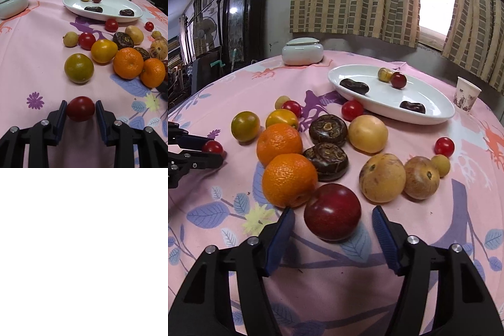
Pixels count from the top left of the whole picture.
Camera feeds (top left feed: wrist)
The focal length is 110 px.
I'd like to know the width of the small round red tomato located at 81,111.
About 31 mm.
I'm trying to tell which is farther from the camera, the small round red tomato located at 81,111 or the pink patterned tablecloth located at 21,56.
The pink patterned tablecloth.
